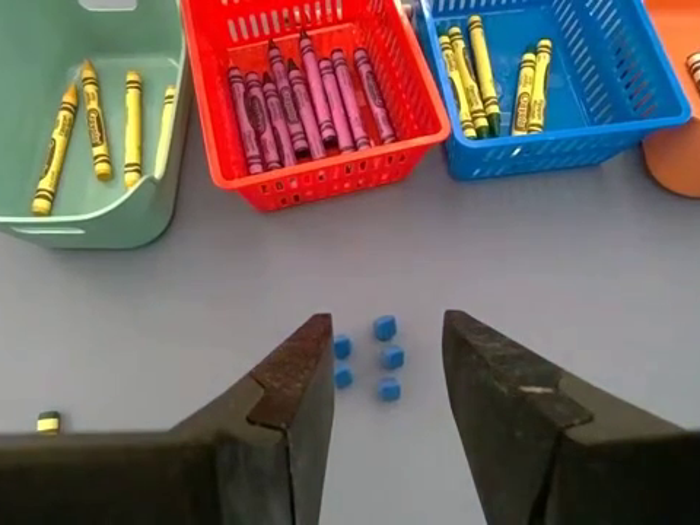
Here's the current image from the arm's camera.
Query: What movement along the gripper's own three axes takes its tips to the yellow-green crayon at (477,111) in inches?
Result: 2.7 inches to the right, 1.6 inches up, 7.8 inches forward
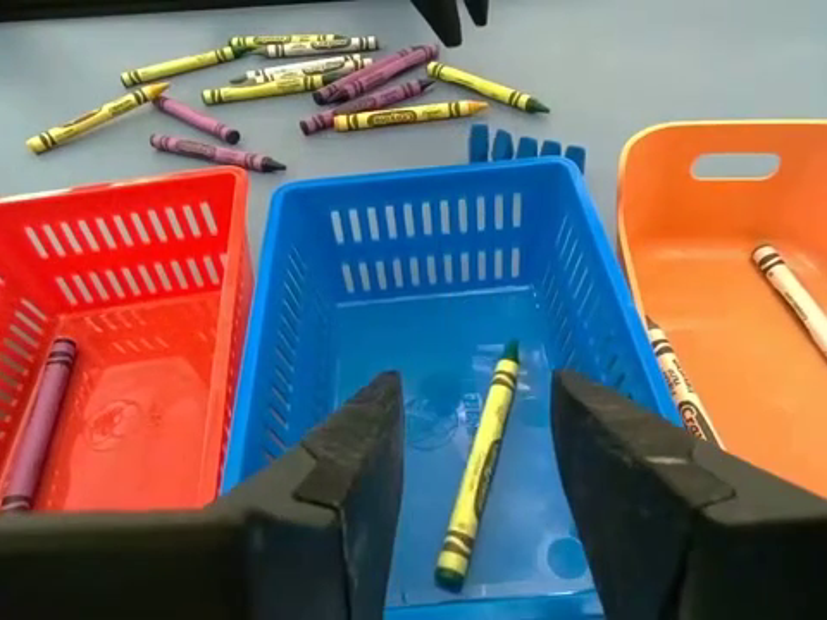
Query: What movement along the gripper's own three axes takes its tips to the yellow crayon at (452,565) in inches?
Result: 0.1 inches to the left, 2.9 inches down, 1.3 inches forward
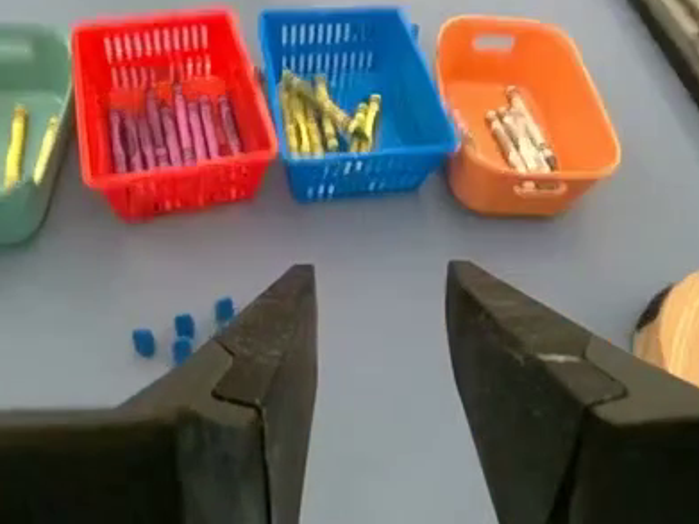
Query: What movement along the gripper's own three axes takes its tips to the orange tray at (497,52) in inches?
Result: 5.0 inches to the right, 0.2 inches up, 15.0 inches forward
